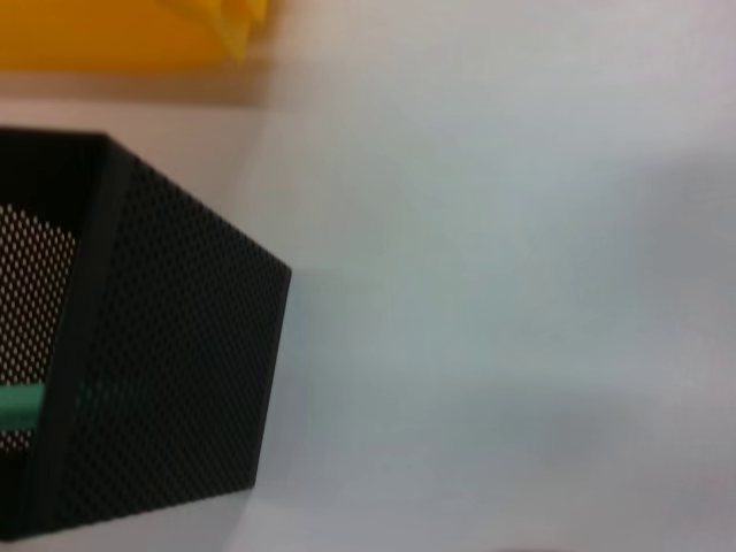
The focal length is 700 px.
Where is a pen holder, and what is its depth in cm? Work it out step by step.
Position in the image: (162, 346)
Opposite edges: (145, 163), (145, 512)
Span in pixels = 512 - 163 = 349 px
True span ≈ 7.8 cm
Depth = focal length · true span / span in pixels = 700 · 7.8 / 349 = 15.6 cm
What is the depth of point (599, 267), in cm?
21.2
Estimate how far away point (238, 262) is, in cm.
19.3
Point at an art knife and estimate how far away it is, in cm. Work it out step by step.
Position in the image: (21, 405)
Opposite edges: (22, 384), (22, 430)
Span in pixels = 430 - 384 = 46 px
True span ≈ 1.2 cm
Depth = focal length · true span / span in pixels = 700 · 1.2 / 46 = 18.3 cm
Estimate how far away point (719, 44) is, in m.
0.220
